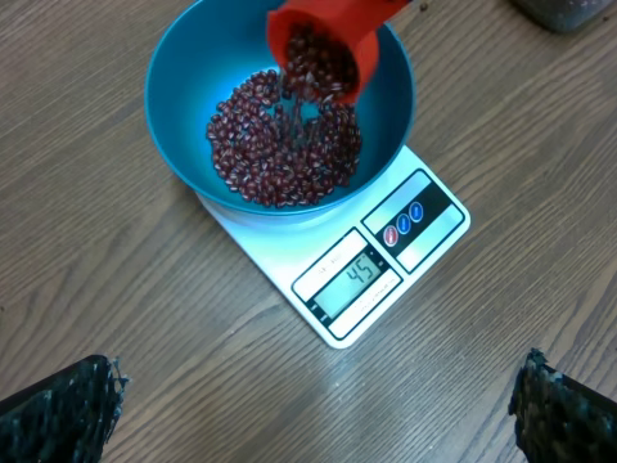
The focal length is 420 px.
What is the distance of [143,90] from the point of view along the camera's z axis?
372mm

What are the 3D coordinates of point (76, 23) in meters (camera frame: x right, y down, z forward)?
(-0.215, -0.193, 0.391)

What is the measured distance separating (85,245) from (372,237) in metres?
0.225

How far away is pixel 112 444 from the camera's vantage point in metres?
0.294

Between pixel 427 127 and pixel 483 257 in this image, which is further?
pixel 427 127

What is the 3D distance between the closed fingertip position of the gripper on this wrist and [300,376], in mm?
225

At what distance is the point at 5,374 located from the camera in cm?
30.6

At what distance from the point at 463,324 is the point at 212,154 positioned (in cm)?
22.9

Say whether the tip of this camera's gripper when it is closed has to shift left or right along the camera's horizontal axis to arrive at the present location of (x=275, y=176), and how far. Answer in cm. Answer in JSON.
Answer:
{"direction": "left", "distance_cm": 2.5}

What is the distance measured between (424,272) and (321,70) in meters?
0.177

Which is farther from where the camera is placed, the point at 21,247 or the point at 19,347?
the point at 21,247

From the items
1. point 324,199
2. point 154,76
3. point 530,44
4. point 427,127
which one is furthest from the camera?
point 530,44

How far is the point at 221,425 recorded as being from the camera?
29.8 cm

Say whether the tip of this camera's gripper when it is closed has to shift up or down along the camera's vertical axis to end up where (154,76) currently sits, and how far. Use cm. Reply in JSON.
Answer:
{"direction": "up", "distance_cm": 12.9}

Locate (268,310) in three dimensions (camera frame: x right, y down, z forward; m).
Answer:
(-0.031, 0.060, 0.320)

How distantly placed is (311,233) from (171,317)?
0.123m

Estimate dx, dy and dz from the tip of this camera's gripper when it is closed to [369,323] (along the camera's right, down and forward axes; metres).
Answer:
(0.043, 0.033, 0.209)

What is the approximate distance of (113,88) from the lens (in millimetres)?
372

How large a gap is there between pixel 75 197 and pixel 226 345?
17.4cm

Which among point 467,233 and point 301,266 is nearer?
point 301,266

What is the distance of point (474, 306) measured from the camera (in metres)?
0.323

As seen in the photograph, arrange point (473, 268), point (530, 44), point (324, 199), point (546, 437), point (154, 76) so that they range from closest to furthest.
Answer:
point (546, 437)
point (154, 76)
point (324, 199)
point (473, 268)
point (530, 44)

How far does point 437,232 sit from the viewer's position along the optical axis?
322 mm

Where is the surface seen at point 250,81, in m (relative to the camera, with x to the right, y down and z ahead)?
(-0.045, -0.115, 0.322)

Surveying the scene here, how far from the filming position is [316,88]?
0.241 metres

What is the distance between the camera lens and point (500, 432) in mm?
299
